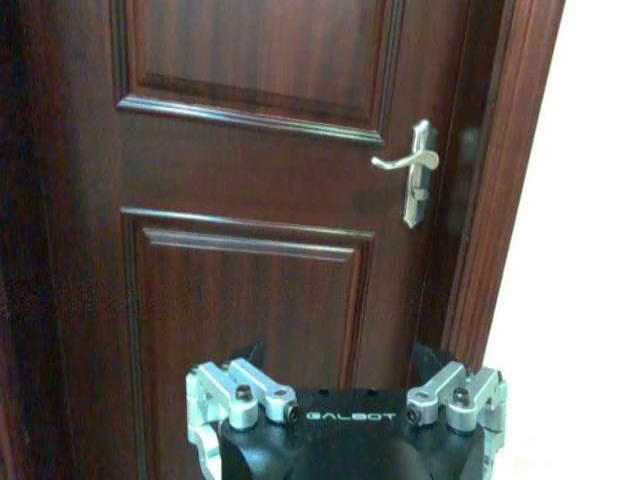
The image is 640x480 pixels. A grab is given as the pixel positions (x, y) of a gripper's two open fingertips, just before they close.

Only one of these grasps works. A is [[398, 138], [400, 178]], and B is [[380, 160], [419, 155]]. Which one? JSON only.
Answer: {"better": "A", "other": "too_narrow"}

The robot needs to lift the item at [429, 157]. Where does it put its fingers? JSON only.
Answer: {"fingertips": [[398, 170], [400, 146]]}

